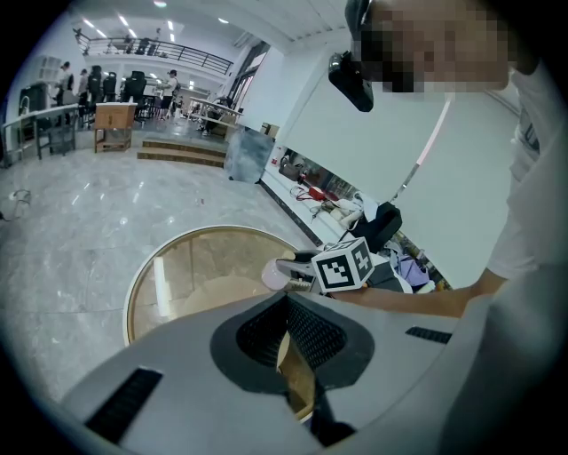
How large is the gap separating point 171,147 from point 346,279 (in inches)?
110.59

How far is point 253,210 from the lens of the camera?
150.4cm

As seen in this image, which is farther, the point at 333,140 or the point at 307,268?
the point at 333,140

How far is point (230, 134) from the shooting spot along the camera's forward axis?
9.148ft

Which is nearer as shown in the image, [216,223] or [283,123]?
[216,223]

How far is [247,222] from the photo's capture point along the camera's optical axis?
1277 mm

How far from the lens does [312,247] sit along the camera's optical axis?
1450mm

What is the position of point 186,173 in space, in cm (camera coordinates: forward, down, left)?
(147.1, -70.0, 129.2)

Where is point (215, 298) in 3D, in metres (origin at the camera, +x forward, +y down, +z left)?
(0.484, 0.299, 0.290)

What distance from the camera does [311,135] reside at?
162.6 centimetres

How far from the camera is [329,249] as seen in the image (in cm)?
23.8

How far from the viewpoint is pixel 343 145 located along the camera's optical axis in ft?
4.49

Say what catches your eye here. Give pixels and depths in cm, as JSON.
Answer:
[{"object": "container", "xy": [274, 276], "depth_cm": 33.0}]

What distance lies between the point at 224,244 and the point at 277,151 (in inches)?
75.91

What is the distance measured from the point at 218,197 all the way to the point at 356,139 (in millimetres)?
1685

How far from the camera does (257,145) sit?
1746mm

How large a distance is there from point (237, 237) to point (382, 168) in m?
1.48

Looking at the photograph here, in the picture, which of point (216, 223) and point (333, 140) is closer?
point (216, 223)
